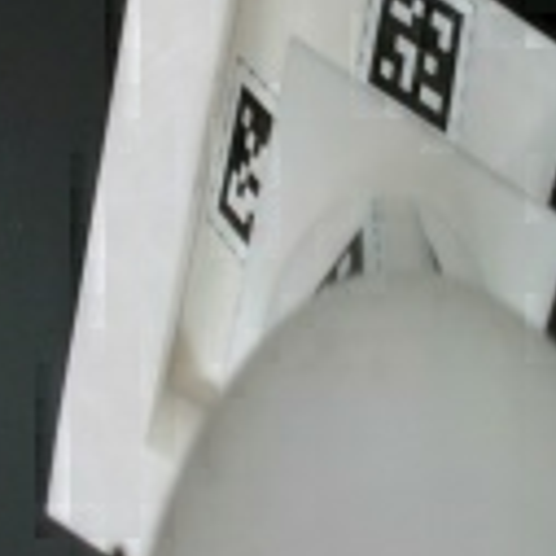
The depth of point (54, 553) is 21.7 cm.
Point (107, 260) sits 16.8 cm from the camera.
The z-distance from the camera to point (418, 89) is 16.3 cm.
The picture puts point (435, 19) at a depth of 16.7 cm.
